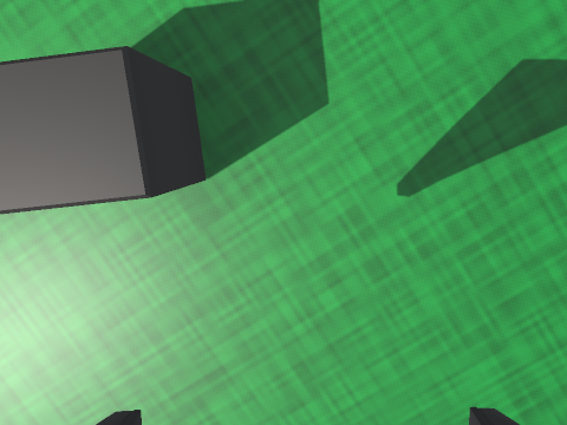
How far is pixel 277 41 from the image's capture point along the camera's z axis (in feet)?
0.609

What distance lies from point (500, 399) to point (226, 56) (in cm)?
18.8

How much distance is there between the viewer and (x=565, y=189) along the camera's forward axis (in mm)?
184

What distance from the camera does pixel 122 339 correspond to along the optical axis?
210 millimetres

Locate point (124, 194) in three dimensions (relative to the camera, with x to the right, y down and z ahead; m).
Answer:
(-0.045, -0.005, 0.133)

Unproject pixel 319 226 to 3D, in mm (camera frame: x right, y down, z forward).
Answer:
(15, 6, 195)

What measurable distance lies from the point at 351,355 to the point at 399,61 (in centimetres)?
12.6

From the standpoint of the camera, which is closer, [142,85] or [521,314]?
[142,85]

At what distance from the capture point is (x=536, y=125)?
0.596ft

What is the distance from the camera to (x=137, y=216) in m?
0.201

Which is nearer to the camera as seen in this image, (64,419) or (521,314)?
(521,314)

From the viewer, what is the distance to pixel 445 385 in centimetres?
20.1

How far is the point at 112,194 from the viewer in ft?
0.438

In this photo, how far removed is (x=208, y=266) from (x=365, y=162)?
8.0cm

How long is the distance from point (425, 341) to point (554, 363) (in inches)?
2.23

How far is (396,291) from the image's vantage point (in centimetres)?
19.7
